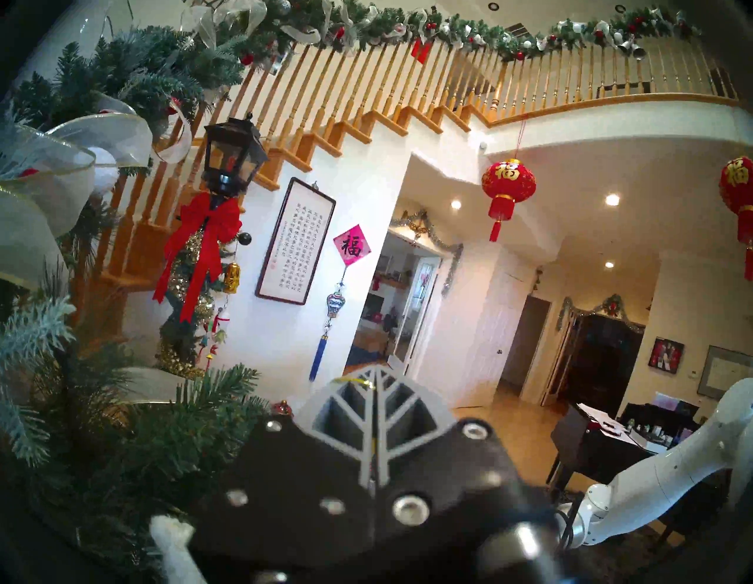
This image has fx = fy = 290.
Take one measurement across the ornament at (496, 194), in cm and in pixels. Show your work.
Actual span ≈ 30.6 cm
Edge pixels: (481, 182), (513, 207)
Apparent span = √((513 - 481)² + (207 - 182)²) = 41 px
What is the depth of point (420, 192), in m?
2.987
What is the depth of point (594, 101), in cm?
161.6
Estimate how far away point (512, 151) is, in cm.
218.9
